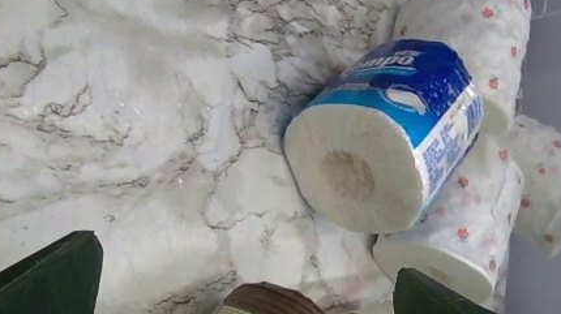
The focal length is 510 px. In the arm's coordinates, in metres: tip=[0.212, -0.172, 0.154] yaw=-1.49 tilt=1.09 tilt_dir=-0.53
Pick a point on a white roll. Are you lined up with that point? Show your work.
White roll: pixel (475, 11)
Where the gripper would land if lowered straight down: (31, 242)
Error right in the picture ≈ 0.316 m
Error up in the picture ≈ 0.165 m
Picture right, in the arm's axes = (cos(yaw), sin(yaw)) = (cos(-1.49), sin(-1.49)) = (0.081, -0.997)
Picture up, in the arm's axes = (-sin(yaw), cos(yaw)) = (0.997, 0.081)
Move = error right · picture right + error up · picture up = 0.316 · (0.081, -0.997) + 0.165 · (0.997, 0.081) = (0.190, -0.302) m
Goal = tip + move = (0.212, -0.172) + (0.190, -0.302) = (0.402, -0.474) m
Length of the move = √(0.190² + (-0.302)²) = 0.357 m
Lined up (within 0.02 m)? 0.357 ≥ 0.02, so no
